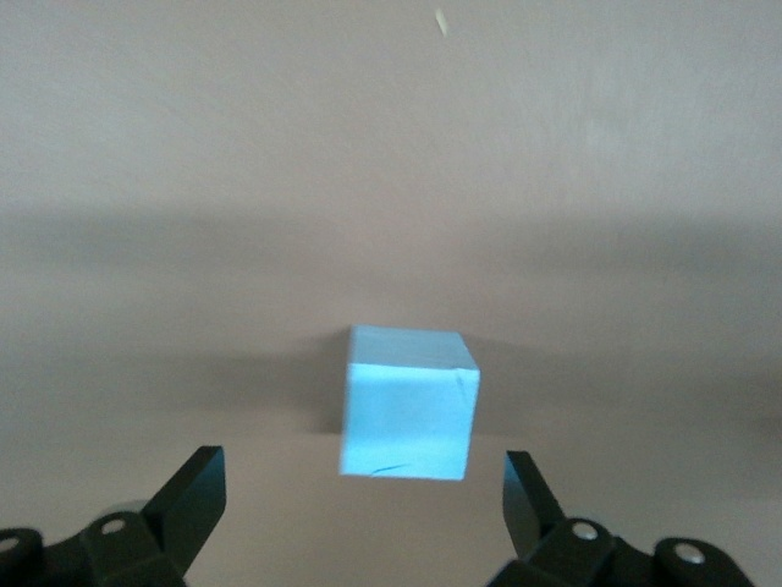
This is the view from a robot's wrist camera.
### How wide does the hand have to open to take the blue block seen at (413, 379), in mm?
Roughly 57mm.

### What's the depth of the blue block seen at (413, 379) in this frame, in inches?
Roughly 8.1in.

